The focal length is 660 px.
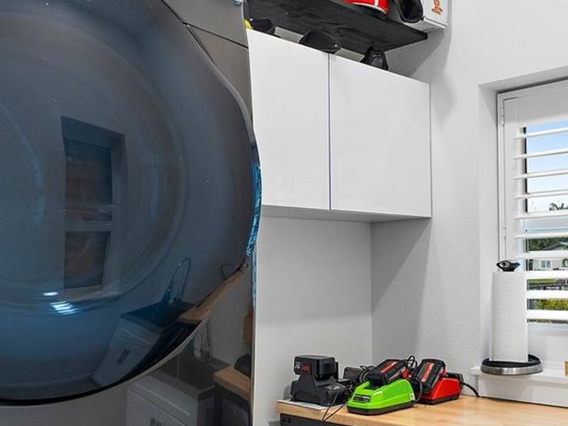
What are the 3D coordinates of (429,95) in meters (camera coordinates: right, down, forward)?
(0.57, -0.46, 2.54)

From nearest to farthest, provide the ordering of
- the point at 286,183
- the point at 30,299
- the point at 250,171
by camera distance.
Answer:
the point at 30,299 < the point at 250,171 < the point at 286,183

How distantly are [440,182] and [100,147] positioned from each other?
1889 mm

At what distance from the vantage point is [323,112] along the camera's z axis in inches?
85.5

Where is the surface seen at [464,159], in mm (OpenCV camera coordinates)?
(677, -203, 2397)

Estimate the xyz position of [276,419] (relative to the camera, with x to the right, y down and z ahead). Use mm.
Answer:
(-15, 717, 2311)

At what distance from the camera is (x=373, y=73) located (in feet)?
7.72

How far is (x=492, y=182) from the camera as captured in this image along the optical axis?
2373 millimetres

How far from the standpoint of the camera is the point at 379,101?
7.72ft

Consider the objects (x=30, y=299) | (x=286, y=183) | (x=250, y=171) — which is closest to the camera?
(x=30, y=299)

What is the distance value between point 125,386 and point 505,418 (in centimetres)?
147

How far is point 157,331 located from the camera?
777 mm

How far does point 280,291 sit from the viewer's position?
2.41m

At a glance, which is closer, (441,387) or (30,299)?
(30,299)

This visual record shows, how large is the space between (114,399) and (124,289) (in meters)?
0.11

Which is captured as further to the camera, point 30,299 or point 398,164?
point 398,164

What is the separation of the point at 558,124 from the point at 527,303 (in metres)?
0.66

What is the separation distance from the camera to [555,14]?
2.14 meters

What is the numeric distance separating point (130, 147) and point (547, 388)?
5.85 feet

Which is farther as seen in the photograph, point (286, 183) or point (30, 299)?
point (286, 183)

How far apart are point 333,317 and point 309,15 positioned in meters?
1.11

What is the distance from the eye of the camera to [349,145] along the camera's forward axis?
88.2 inches

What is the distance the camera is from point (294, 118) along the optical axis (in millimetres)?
2090
